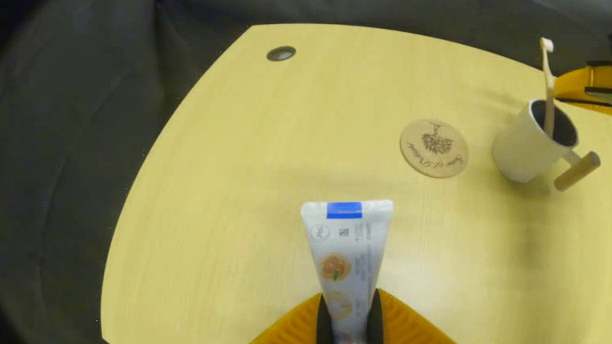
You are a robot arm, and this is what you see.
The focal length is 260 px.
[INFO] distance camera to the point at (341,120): 372 mm
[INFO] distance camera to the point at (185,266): 302 mm
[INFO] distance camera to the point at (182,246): 317 mm
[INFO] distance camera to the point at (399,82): 395 mm
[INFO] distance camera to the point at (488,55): 418 mm
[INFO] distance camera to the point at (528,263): 227 mm
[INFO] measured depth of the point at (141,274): 303 mm
